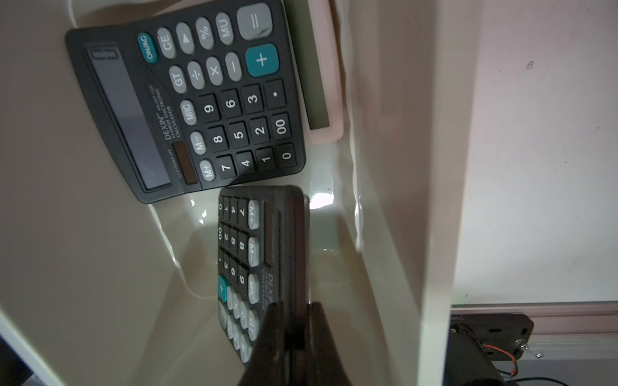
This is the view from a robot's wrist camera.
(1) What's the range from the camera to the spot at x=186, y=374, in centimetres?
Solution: 17.2 centimetres
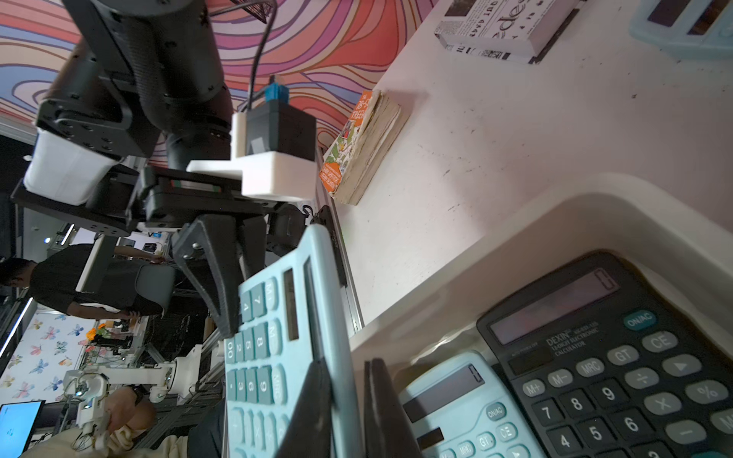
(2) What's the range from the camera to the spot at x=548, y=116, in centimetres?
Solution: 30.5 centimetres
